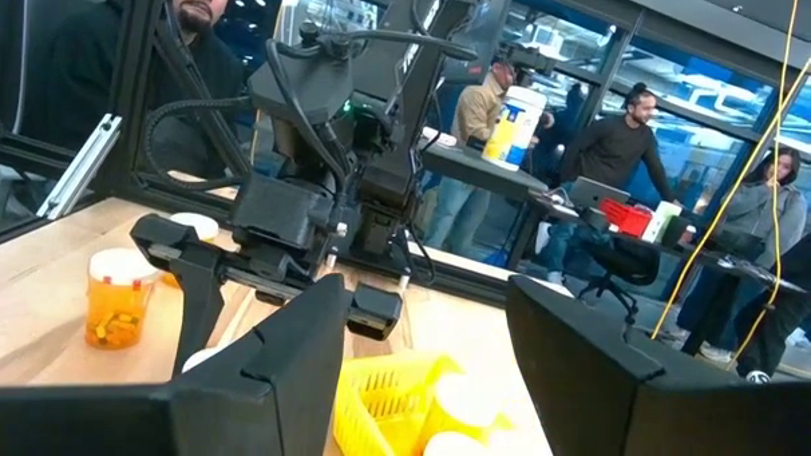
So in this frame, is the white cap at [119, 266] off to the left or the right of the gripper?
=> left
with the gripper stationary, does the yellow basket at [387, 383] need to move left to line up with it?
=> no
If the robot picked up the white cap at [119, 266] and carried it over to the yellow basket at [387, 383], would it move up or down in the image?
=> down
